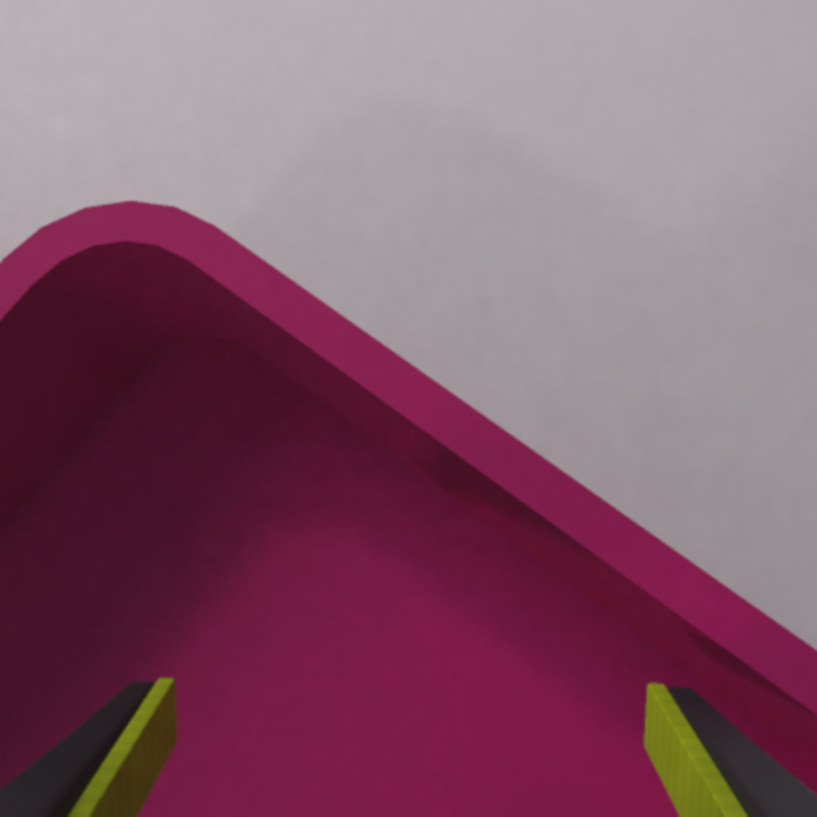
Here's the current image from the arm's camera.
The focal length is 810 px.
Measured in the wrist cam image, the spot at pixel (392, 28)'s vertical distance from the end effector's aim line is 122 mm up.
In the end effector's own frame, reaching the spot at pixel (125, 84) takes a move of 71 mm to the left, 108 mm up and 103 mm forward.
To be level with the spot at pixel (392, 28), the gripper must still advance 105 mm.
